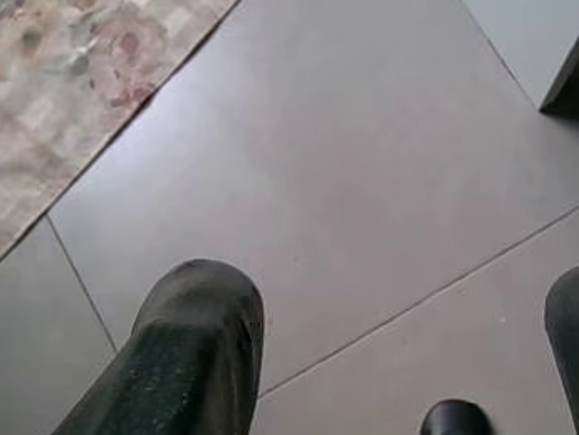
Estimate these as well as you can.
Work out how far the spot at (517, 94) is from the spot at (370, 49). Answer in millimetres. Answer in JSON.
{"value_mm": 157}
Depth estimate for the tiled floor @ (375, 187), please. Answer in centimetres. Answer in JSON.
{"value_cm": 68.5}
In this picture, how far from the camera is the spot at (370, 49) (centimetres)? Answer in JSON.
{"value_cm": 71.1}
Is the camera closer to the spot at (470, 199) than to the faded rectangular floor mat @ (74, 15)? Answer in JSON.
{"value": true}
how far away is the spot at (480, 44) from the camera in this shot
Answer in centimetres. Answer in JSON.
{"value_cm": 69.0}
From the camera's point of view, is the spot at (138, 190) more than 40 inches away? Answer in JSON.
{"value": false}
